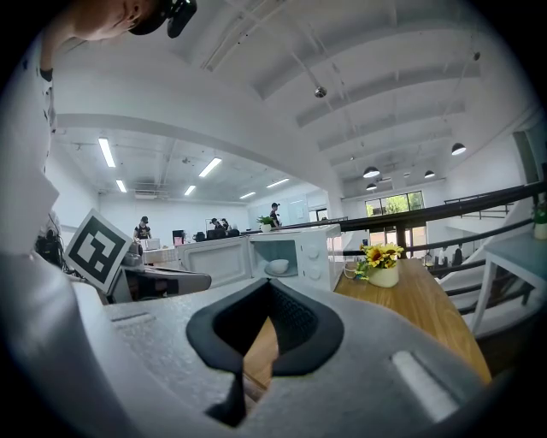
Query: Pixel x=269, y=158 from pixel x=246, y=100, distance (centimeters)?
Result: 117.2 centimeters
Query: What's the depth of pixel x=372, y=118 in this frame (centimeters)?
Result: 268.5 centimeters
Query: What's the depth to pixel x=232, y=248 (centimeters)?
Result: 63.2 centimeters
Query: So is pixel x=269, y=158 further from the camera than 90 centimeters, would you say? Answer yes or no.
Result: yes
